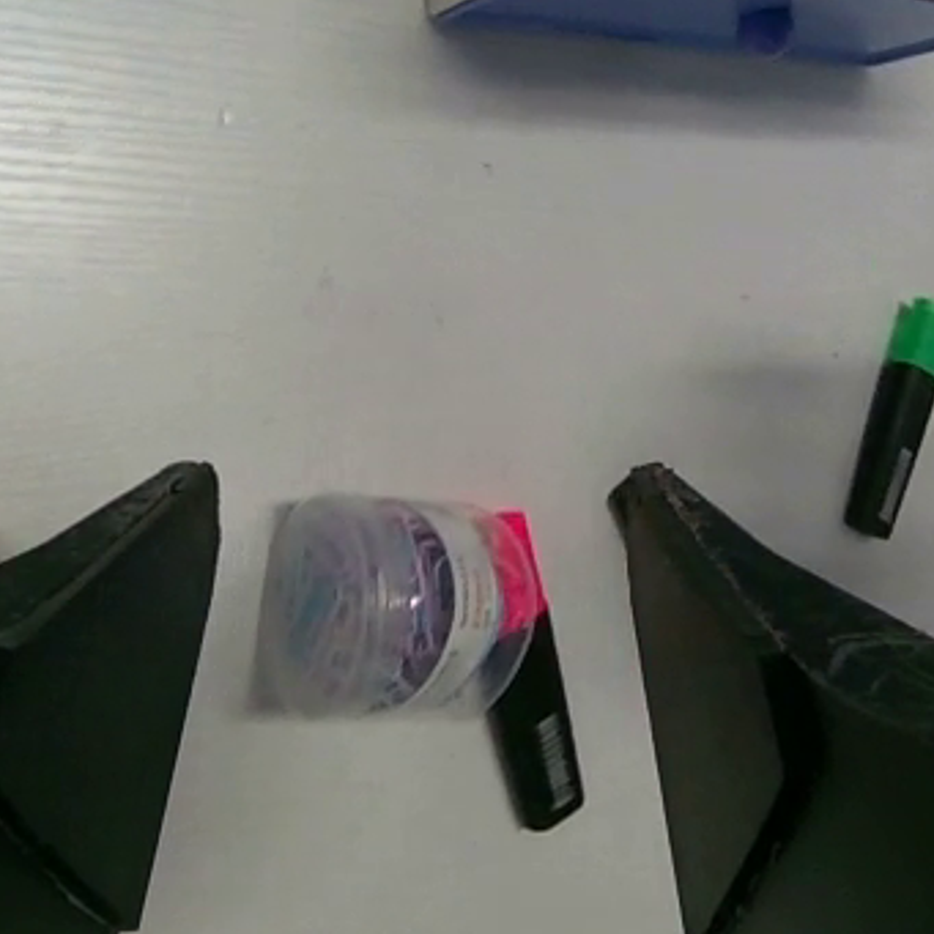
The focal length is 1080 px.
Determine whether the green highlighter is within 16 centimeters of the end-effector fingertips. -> No
